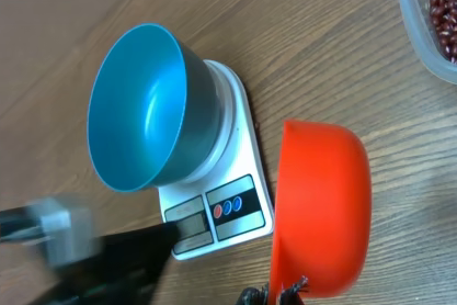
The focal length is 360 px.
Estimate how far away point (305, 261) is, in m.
0.10
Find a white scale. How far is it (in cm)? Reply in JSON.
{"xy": [217, 204], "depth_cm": 38.4}
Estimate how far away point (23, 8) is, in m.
0.57
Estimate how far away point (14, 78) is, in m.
0.72
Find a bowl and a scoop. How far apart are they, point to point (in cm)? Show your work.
Bowl: pixel (153, 117), depth ≈ 42.5 cm
Scoop: pixel (323, 182), depth ≈ 10.2 cm
Offset across the image ≈ 17.7 cm
Depth offset = 42.5 − 10.2 = 32.3 cm
Distance = √(offset across the image² + depth offset²) = √(17.7² + 32.3²) = 36.8 cm
